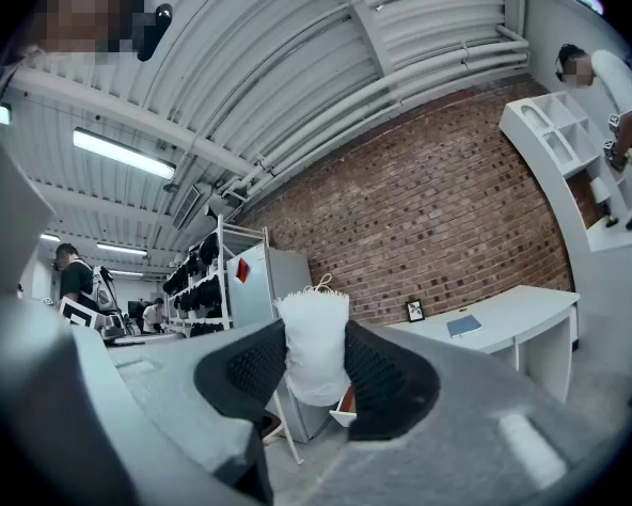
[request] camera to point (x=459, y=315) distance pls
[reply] Roughly 29.8in.
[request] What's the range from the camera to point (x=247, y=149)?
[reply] I'd estimate 65.4in.
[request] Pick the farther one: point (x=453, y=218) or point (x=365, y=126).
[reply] Point (x=365, y=126) is deeper.
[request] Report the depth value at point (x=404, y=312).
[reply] Roughly 42.2in.
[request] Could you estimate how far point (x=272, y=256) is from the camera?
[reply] I'd say 45.2in.
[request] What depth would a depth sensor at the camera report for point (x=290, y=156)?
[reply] The depth is 58.4in.
